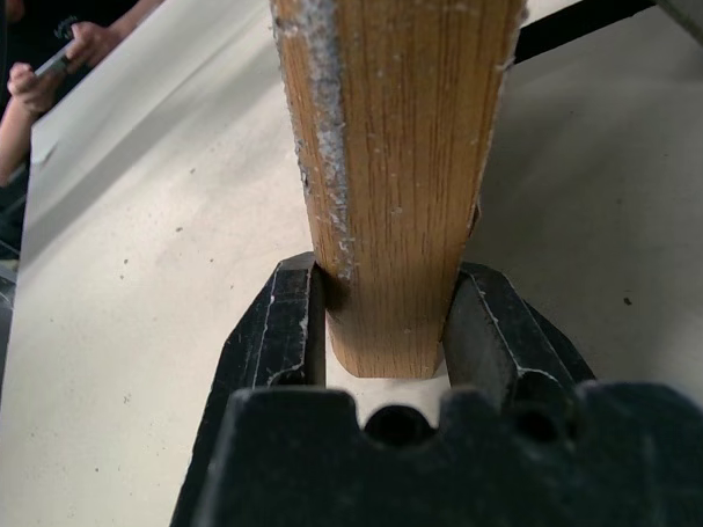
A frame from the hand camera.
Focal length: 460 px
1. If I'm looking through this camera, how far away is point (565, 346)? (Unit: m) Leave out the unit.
0.07
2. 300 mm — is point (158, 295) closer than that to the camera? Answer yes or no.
Yes
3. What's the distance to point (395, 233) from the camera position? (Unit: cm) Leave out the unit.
7
